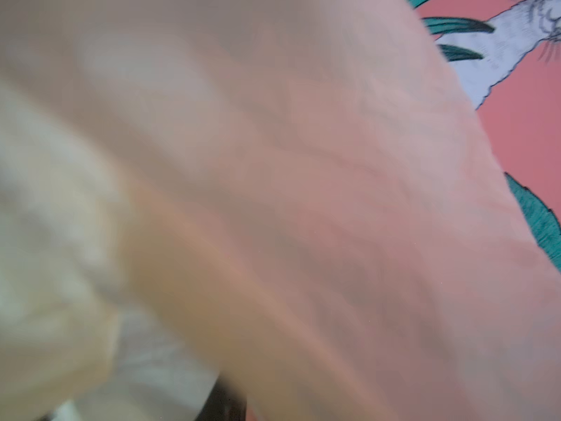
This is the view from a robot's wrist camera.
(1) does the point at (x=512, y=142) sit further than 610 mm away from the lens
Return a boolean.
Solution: False
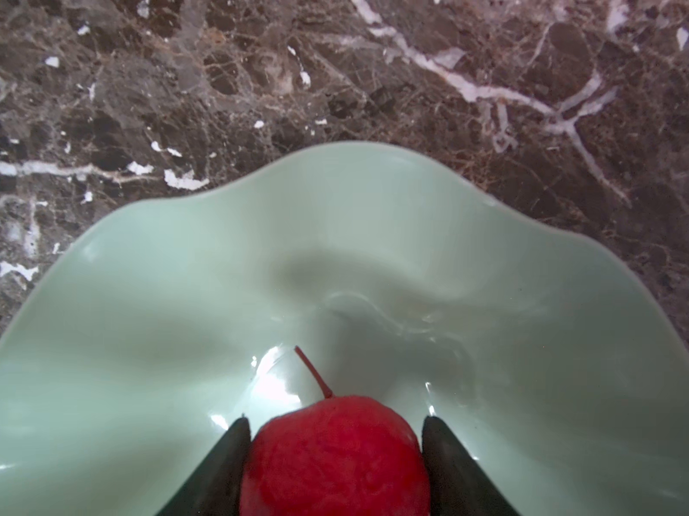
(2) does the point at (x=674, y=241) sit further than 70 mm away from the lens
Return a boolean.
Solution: True
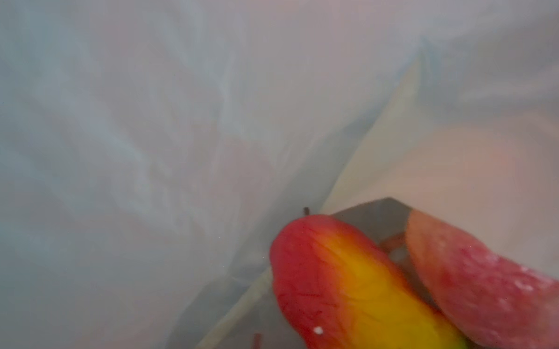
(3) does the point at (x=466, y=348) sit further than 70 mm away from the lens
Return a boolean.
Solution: True
